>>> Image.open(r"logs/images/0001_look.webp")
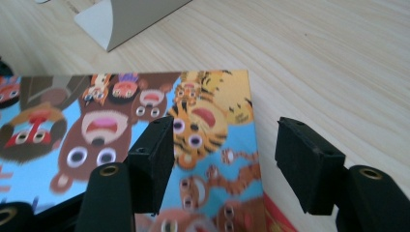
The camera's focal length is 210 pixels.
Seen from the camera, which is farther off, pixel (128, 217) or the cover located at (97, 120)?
the cover located at (97, 120)
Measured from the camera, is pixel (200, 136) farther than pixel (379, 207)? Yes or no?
yes
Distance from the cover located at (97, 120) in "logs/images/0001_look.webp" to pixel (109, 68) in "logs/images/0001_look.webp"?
8.9 cm
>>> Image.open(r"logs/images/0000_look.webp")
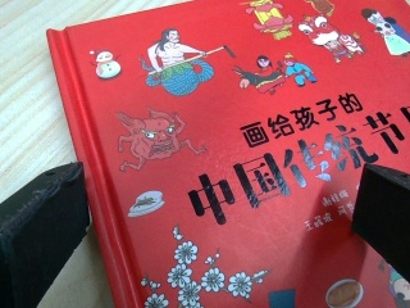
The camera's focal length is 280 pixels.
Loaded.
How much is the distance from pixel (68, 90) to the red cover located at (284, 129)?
7.8 cm
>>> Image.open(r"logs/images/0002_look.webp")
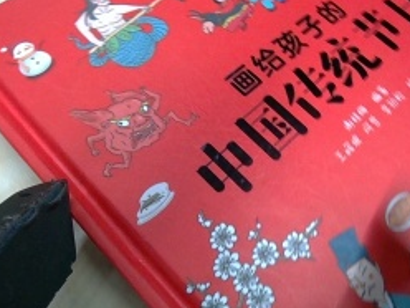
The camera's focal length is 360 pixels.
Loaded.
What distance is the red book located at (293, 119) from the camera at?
10.1 cm
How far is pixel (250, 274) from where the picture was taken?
8.4 cm
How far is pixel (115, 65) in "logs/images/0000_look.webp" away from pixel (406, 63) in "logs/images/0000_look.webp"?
12.2 cm
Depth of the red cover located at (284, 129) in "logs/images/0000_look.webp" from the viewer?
10.0 cm
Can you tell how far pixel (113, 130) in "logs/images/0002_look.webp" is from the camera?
9.7 cm
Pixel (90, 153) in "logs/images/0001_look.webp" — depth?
12.7 cm
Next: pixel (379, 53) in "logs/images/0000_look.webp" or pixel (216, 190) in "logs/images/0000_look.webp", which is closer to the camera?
pixel (216, 190) in "logs/images/0000_look.webp"
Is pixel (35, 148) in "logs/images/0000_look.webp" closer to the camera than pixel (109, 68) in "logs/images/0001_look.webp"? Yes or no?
yes
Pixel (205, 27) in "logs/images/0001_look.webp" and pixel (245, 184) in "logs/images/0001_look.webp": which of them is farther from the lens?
pixel (205, 27) in "logs/images/0001_look.webp"
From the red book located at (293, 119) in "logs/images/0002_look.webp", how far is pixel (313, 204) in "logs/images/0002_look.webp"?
2.4 cm
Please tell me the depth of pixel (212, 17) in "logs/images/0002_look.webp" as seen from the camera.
11.5 cm
